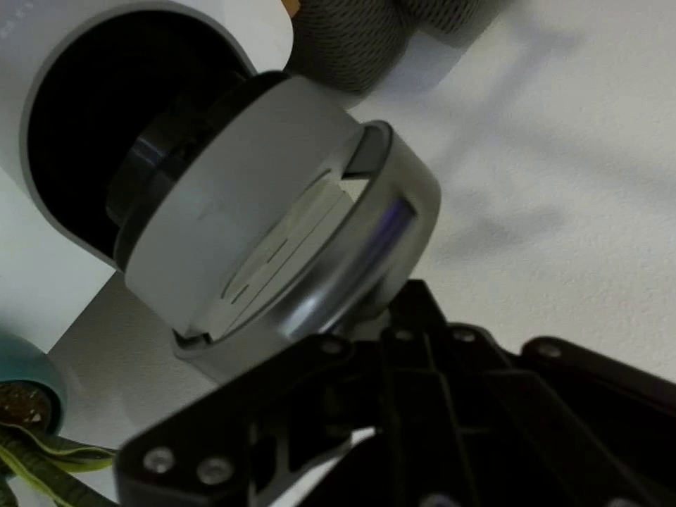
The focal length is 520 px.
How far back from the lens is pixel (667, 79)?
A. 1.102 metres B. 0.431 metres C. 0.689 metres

C

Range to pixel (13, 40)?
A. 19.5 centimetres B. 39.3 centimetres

A

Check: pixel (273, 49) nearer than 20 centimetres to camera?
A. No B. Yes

A

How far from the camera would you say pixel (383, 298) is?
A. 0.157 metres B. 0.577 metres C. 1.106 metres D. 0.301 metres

A

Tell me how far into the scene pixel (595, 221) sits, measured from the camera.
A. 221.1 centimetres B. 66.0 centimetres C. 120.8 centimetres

B

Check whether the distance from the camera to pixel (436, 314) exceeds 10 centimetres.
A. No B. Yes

B

